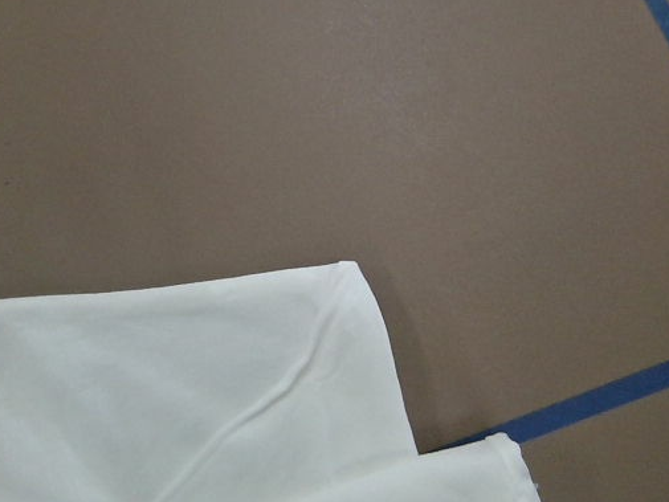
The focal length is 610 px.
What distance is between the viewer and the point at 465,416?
0.830 ft

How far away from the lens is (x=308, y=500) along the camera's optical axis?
9.65 inches

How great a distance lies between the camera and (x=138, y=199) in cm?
28.9

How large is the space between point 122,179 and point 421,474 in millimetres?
189

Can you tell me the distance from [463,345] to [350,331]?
0.048m

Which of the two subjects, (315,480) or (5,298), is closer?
(315,480)

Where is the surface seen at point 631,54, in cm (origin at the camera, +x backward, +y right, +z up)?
(-28.7, 14.0, 9.3)

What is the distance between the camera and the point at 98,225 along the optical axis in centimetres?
28.7

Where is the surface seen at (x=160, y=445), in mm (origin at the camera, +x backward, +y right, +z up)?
(-258, -73, -82)

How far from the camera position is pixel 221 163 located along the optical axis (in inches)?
11.40

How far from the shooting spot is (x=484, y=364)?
257 mm

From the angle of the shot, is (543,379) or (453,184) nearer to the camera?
(543,379)

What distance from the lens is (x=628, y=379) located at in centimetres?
25.1

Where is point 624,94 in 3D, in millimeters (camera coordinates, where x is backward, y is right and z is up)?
(-282, 135, 73)

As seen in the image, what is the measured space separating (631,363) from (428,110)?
0.142 m

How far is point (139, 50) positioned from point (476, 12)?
0.552 ft

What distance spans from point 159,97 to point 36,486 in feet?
0.602

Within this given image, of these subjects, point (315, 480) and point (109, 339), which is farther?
point (109, 339)

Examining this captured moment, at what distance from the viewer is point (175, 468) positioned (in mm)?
255

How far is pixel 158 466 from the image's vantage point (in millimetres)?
256

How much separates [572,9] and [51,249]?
27.3 cm
